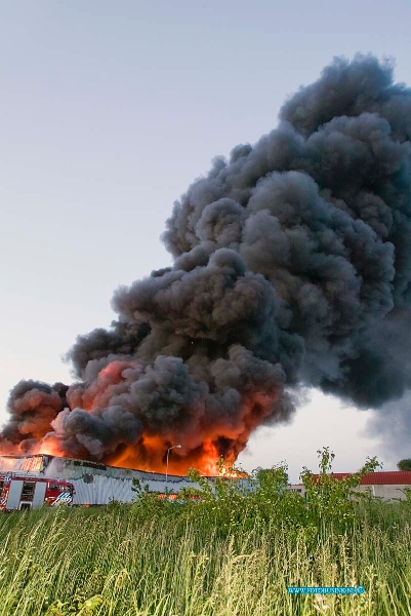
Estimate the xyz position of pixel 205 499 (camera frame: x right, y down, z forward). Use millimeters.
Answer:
(0, 4657, 11289)

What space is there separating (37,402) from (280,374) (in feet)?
84.6

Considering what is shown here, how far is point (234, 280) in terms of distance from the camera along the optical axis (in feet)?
164

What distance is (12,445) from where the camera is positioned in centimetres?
4859

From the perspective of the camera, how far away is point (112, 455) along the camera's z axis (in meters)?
44.8

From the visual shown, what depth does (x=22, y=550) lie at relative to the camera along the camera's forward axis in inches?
261

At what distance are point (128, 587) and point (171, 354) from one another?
150 ft

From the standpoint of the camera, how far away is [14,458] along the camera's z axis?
3631 centimetres

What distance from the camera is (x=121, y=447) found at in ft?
152

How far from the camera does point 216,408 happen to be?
45438 millimetres

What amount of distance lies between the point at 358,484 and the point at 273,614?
6198 mm

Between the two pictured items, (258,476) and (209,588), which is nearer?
(209,588)

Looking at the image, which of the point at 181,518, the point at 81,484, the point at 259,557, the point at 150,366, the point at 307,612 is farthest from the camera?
the point at 150,366

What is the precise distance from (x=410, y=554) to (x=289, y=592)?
2678 mm

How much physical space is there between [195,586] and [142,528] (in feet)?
15.1

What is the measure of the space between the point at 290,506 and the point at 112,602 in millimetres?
5712

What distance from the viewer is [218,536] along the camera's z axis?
984 centimetres

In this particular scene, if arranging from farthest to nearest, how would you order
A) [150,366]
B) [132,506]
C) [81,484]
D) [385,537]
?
[150,366], [81,484], [132,506], [385,537]

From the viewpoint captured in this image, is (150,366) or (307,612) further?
(150,366)

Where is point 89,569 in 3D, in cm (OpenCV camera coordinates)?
(-182, 409, 727)

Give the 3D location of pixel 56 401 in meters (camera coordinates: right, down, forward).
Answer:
(-16.39, 10.34, 51.09)

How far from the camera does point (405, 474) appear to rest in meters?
52.8

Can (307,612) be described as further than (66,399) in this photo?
No
